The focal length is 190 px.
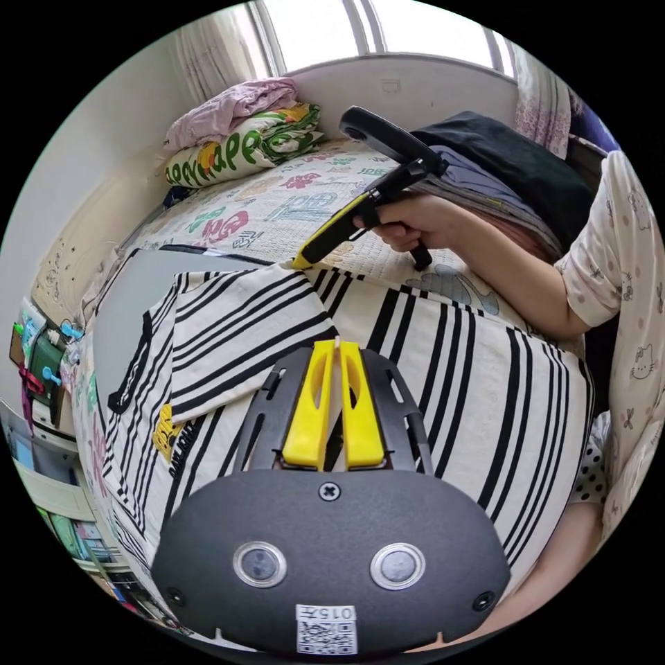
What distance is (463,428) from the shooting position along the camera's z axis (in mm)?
178

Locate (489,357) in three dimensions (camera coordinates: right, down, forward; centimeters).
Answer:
(20.0, 2.4, 20.3)

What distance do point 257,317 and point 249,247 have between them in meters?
0.247

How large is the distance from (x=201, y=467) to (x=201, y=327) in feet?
0.752

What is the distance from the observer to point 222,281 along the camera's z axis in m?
0.328

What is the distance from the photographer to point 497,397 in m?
0.181

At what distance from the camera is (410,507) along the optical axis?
0.130 feet

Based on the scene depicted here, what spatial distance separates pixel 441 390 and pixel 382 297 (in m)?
0.146

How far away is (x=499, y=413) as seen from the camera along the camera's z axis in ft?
0.567

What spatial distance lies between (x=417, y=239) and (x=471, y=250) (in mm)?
88

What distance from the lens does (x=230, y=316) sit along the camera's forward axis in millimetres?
293

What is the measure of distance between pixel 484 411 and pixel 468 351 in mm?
77

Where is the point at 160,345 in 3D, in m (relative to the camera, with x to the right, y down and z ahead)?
(-0.366, 0.013, 0.312)

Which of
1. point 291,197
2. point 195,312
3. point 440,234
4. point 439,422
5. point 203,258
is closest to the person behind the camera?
point 439,422

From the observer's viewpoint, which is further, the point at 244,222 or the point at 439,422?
the point at 244,222

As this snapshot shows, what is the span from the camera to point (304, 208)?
1.533 ft

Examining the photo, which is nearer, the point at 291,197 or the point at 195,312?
the point at 195,312

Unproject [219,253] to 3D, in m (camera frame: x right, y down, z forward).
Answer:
(-0.298, -0.223, 0.424)

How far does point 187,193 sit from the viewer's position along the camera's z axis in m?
1.079

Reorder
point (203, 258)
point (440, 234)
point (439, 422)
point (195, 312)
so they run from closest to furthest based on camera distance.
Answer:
point (439, 422), point (440, 234), point (195, 312), point (203, 258)

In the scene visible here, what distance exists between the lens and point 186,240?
564 mm

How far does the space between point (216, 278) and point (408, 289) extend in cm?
35.2

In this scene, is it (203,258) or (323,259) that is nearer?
(323,259)
